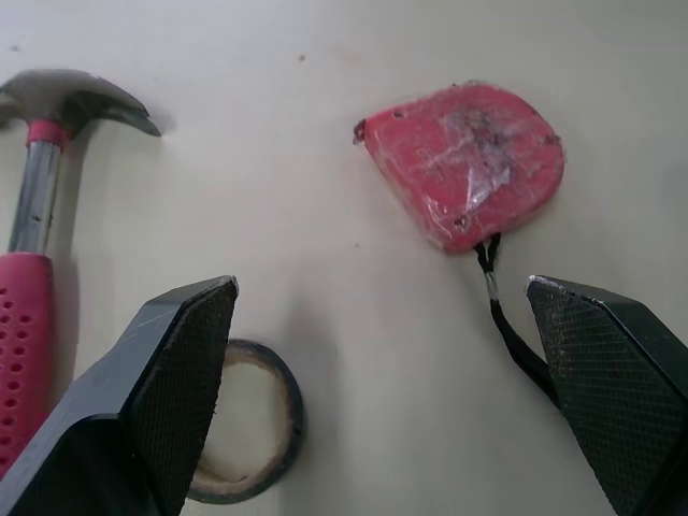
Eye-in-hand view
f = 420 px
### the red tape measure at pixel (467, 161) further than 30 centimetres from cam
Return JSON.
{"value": false}

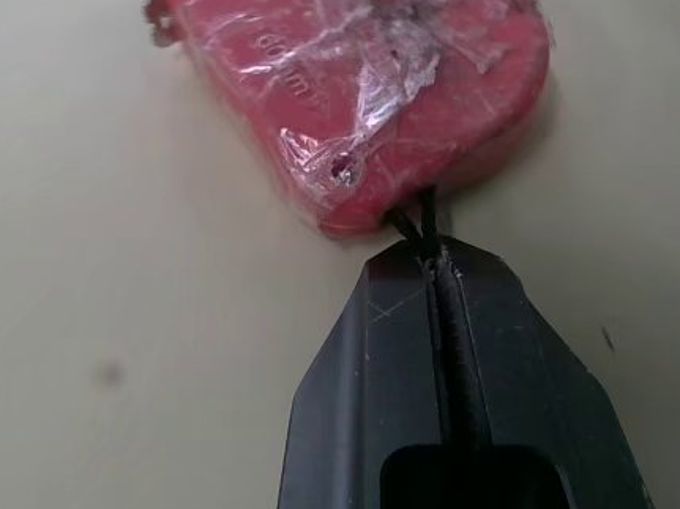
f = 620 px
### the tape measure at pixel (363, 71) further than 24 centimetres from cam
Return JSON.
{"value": false}

